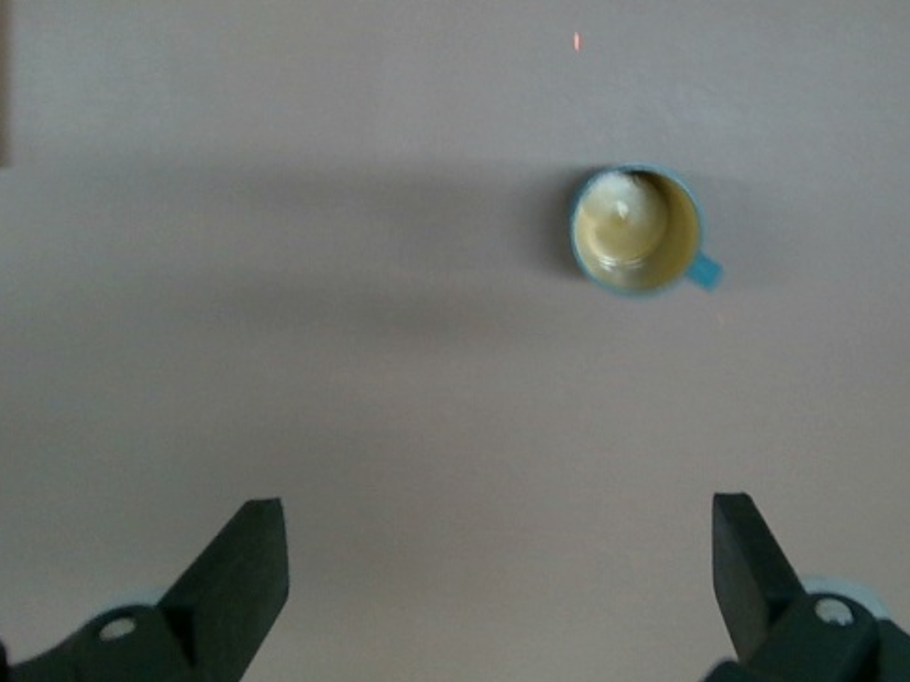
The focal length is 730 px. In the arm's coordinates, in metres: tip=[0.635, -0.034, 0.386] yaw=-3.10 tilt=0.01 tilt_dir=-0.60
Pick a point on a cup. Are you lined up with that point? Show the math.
Cup: at (637, 214)
Spot straight below the gripper: (533, 269)
Error right in the image ≈ 0.078 m
Error up in the image ≈ 0.041 m
Image right, in the arm's axes = (cos(yaw), sin(yaw)) = (cos(-3.10), sin(-3.10)) = (-0.999, -0.042)
Image up, in the arm's axes = (-sin(yaw), cos(yaw)) = (0.042, -0.999)
Move = error right * image right + error up * image up = 0.078 * (-0.999, -0.042) + 0.041 * (0.042, -0.999) = (-0.076, -0.044) m
Target = tip + move = (0.635, -0.034) + (-0.076, -0.044) = (0.559, -0.078) m
Length of the move = sqrt((-0.076)^2 + (-0.044)^2) = 0.088 m
Lined up (within 0.02 m)? 0.088 >= 0.02, so no
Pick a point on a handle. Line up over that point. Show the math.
Handle: at (703, 270)
Spot straight below the gripper: (533, 269)
Error right in the image ≈ 0.125 m
Error up in the image ≈ -0.001 m
Image right, in the arm's axes = (cos(yaw), sin(yaw)) = (cos(-3.10), sin(-3.10)) = (-0.999, -0.042)
Image up, in the arm's axes = (-sin(yaw), cos(yaw)) = (0.042, -0.999)
Move = error right * image right + error up * image up = 0.125 * (-0.999, -0.042) + (-0.001) * (0.042, -0.999) = (-0.125, -0.004) m
Target = tip + move = (0.635, -0.034) + (-0.125, -0.004) = (0.510, -0.038) m
Length of the move = sqrt((-0.125)^2 + (-0.004)^2) = 0.125 m
Already lined up (within 0.02 m)? 0.125 >= 0.02, so no
